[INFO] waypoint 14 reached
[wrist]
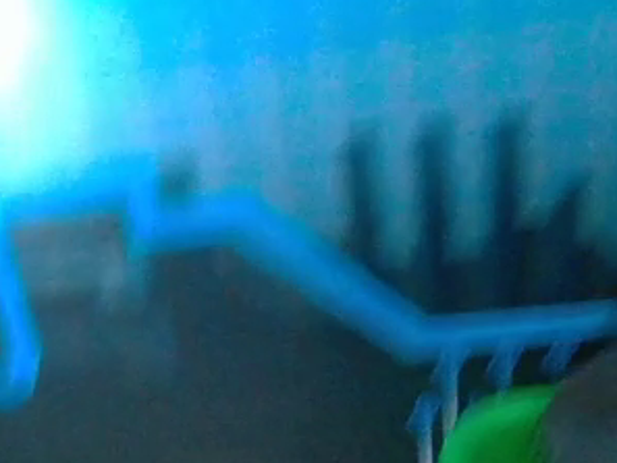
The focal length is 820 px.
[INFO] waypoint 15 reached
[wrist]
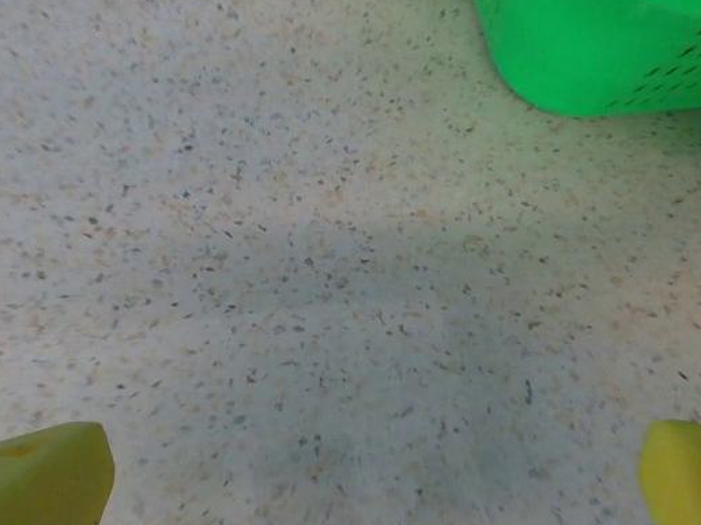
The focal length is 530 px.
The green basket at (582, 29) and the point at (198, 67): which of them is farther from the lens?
point at (198, 67)
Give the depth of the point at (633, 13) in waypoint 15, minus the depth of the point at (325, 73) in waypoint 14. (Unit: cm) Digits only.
-31.1
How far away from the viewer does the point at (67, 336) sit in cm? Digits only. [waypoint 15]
17.3
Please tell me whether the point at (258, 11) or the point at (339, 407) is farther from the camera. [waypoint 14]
point at (339, 407)
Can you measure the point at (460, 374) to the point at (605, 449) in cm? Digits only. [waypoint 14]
17.4
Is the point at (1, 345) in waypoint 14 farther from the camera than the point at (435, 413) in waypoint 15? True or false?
True.
